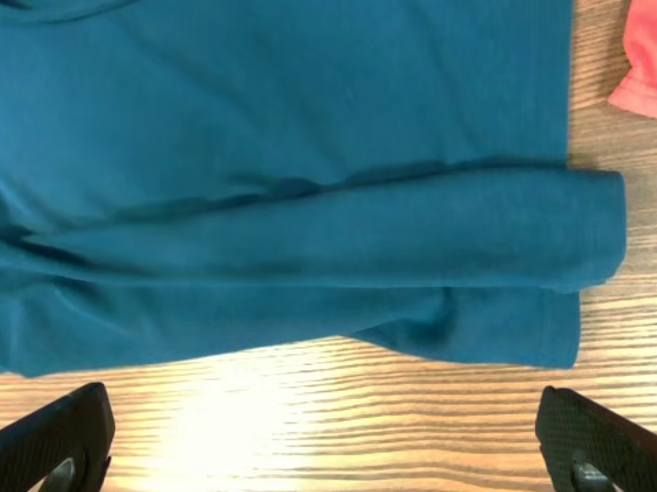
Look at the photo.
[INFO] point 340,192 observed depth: 11.7 inches
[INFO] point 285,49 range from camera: 11.3 inches
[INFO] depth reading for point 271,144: 12.0 inches
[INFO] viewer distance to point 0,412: 17.6 inches
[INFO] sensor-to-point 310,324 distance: 12.5 inches
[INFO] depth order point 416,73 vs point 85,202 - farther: point 85,202
